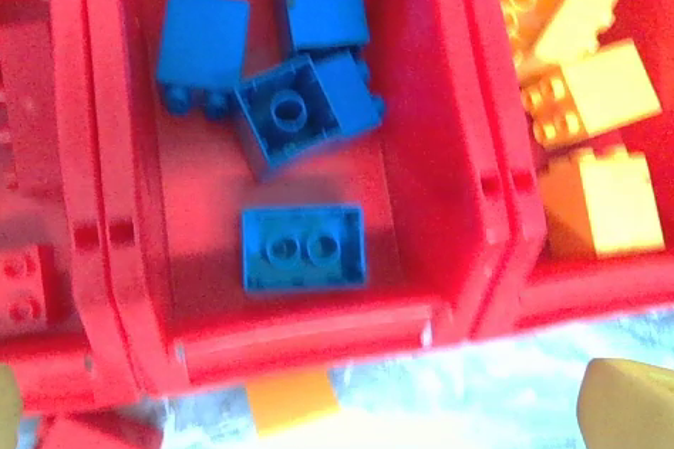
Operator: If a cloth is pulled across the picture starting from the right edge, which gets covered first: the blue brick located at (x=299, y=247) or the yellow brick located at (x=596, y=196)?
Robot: The yellow brick
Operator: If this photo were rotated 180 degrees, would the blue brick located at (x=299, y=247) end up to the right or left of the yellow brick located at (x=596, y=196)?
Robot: Right
